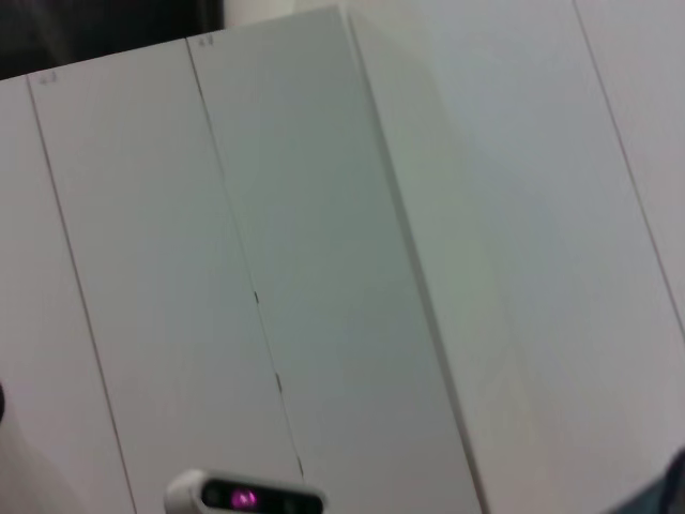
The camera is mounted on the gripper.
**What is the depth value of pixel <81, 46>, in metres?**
Roughly 3.648 m

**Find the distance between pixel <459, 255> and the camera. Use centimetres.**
Roughly 107.3 cm

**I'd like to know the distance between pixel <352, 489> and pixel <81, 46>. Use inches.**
Roughly 126.8 in

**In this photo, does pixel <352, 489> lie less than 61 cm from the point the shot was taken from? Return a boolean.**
False

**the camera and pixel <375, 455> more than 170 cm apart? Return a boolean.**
False

